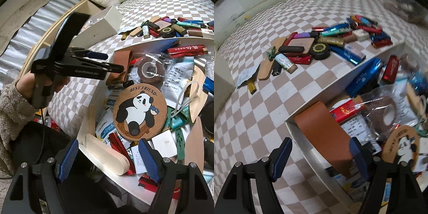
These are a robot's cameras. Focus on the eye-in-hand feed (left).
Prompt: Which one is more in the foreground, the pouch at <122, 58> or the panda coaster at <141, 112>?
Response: The panda coaster.

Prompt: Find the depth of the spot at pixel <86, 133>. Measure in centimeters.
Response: 23.4 cm.

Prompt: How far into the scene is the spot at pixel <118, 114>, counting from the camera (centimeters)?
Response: 18.0 cm.

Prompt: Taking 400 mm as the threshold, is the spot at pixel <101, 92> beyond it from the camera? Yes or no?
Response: No.

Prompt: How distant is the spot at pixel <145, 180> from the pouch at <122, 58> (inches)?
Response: 9.9 in.

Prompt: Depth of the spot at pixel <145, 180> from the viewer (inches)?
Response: 4.4 in.

